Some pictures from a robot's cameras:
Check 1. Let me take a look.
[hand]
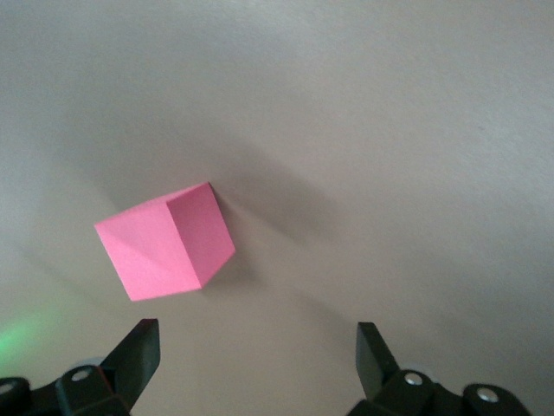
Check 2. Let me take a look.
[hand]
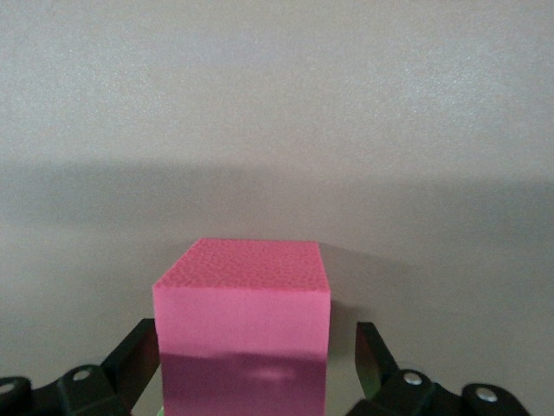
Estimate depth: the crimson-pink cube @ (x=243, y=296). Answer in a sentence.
The z-distance from the camera to the crimson-pink cube @ (x=243, y=296) is 11.0 centimeters.
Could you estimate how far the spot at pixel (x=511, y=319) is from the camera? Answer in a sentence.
The camera is separated from the spot at pixel (x=511, y=319) by 16.6 centimeters.
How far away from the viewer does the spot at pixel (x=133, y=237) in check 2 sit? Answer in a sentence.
In camera coordinates, the spot at pixel (x=133, y=237) in check 2 has a depth of 16.8 centimeters.
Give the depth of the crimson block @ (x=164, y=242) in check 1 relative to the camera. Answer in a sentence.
Measured from the camera, the crimson block @ (x=164, y=242) in check 1 is 21.2 centimeters away.
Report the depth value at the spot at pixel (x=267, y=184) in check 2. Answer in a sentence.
The camera is separated from the spot at pixel (x=267, y=184) in check 2 by 15.9 centimeters.
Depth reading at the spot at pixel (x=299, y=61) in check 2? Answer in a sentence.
The distance from the camera to the spot at pixel (x=299, y=61) in check 2 comes out to 14.7 centimeters.
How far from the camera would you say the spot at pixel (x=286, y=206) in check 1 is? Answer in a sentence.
The spot at pixel (x=286, y=206) in check 1 has a depth from the camera of 24.6 centimeters.
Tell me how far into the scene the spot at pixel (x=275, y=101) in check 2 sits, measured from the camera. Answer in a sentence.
The distance from the camera to the spot at pixel (x=275, y=101) in check 2 comes out to 15.1 centimeters.
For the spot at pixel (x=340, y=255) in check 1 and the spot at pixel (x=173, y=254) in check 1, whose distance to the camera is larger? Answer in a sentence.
Between the spot at pixel (x=340, y=255) in check 1 and the spot at pixel (x=173, y=254) in check 1, the greater distance from the camera belongs to the spot at pixel (x=340, y=255) in check 1.
